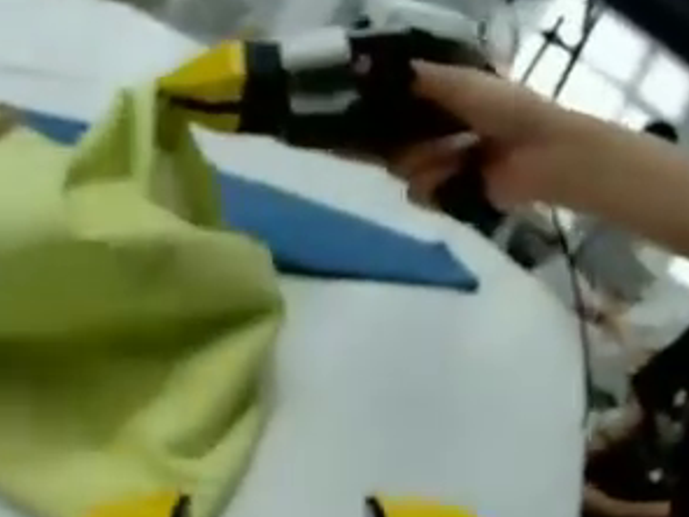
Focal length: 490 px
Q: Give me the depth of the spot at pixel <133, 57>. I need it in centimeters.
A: Around 58.8 cm.
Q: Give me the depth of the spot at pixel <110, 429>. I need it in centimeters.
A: Around 14.1 cm.
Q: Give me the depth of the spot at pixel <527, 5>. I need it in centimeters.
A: Around 396.1 cm.
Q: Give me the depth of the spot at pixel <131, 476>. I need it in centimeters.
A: Around 13.0 cm.
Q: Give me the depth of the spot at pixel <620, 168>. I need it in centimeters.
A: Around 23.5 cm.
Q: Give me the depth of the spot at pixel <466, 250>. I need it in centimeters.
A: Around 61.3 cm.
